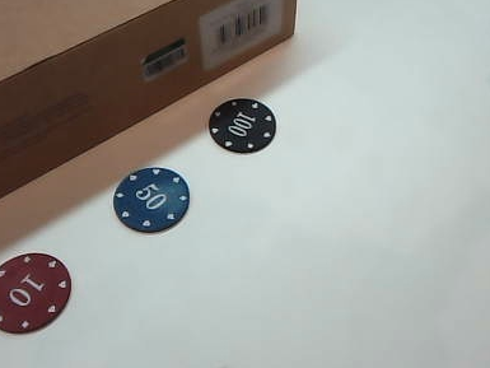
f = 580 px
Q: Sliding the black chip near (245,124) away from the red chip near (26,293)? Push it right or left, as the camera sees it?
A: Right.
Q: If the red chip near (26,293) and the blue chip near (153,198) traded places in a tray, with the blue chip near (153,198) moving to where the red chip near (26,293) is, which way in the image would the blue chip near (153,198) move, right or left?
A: Left.
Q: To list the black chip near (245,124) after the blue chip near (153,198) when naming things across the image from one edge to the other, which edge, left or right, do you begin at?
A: Left.
